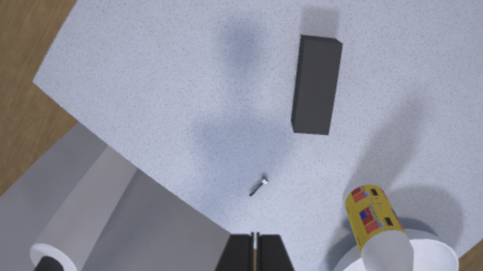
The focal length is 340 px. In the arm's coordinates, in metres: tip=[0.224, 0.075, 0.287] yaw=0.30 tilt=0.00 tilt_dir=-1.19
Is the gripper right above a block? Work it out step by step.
Block: at (316, 84)
Where the gripper would land: (257, 66)
Error right in the picture ≈ 0.056 m
Error up in the picture ≈ -0.009 m
Picture right, in the arm's axes = (cos(yaw), sin(yaw)) = (cos(0.30), sin(0.30)) = (0.955, 0.296)
Picture up, in the arm's axes = (-sin(yaw), cos(yaw)) = (-0.296, 0.955)
Move = error right * picture right + error up * picture up = 0.056 * (0.955, 0.296) + (-0.009) * (-0.296, 0.955) = (0.056, 0.008) m
Target = tip + move = (0.224, 0.075) + (0.056, 0.008) = (0.280, 0.083) m
Distance to move = sqrt(0.056^2 + 0.008^2) = 0.057 m
Lined up (within 0.02 m)? 0.057 >= 0.02, so no
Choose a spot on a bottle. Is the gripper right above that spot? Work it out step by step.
Bottle: at (382, 241)
Where the gripper would land: (257, 66)
Error right in the picture ≈ 0.121 m
Error up in the picture ≈ -0.136 m
Picture right, in the arm's axes = (cos(yaw), sin(yaw)) = (cos(0.30), sin(0.30)) = (0.955, 0.296)
Picture up, in the arm's axes = (-sin(yaw), cos(yaw)) = (-0.296, 0.955)
Move = error right * picture right + error up * picture up = 0.121 * (0.955, 0.296) + (-0.136) * (-0.296, 0.955) = (0.156, -0.094) m
Target = tip + move = (0.224, 0.075) + (0.156, -0.094) = (0.380, -0.019) m
Distance to move = sqrt(0.156^2 + (-0.094)^2) = 0.182 m
Lined up (within 0.02 m)? 0.182 >= 0.02, so no
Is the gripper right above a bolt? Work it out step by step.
Bolt: at (259, 185)
Where the gripper would land: (257, 66)
Error right in the picture ≈ 0.004 m
Error up in the picture ≈ -0.138 m
Picture right, in the arm's axes = (cos(yaw), sin(yaw)) = (cos(0.30), sin(0.30)) = (0.955, 0.296)
Picture up, in the arm's axes = (-sin(yaw), cos(yaw)) = (-0.296, 0.955)
Move = error right * picture right + error up * picture up = 0.004 * (0.955, 0.296) + (-0.138) * (-0.296, 0.955) = (0.045, -0.131) m
Target = tip + move = (0.224, 0.075) + (0.045, -0.131) = (0.269, -0.056) m
Distance to move = sqrt(0.045^2 + (-0.131)^2) = 0.139 m
Lined up (within 0.02 m)? 0.139 >= 0.02, so no
